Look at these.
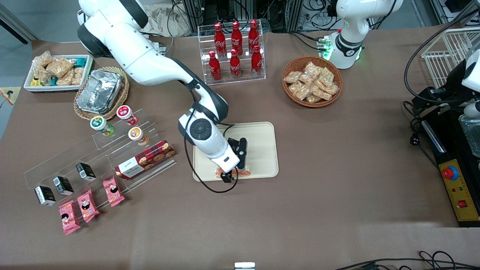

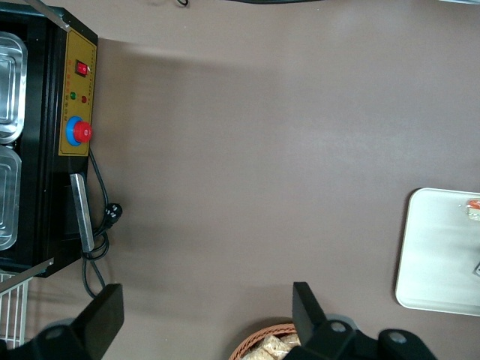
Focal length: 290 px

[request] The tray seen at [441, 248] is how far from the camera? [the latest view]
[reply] 0.596 m
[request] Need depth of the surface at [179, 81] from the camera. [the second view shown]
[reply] 0.589 m
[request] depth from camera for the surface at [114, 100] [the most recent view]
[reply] 0.592 m
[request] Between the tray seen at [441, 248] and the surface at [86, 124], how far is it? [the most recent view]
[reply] 0.740 m
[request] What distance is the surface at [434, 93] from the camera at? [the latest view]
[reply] 0.575 m
